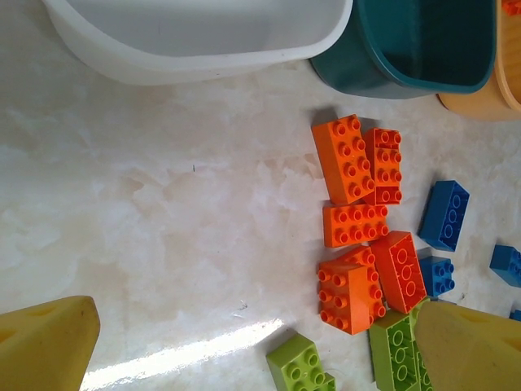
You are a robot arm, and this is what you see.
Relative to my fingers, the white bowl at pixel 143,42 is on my left.
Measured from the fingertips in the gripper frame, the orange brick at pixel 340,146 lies 6.2 cm right, 0.2 cm up and 16.3 cm forward.
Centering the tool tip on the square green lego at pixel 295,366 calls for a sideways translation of 2.6 cm right.
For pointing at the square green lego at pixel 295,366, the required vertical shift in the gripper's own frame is down.
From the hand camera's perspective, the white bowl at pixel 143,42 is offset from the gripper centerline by 7.2 cm up.
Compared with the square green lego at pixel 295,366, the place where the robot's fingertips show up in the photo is higher.
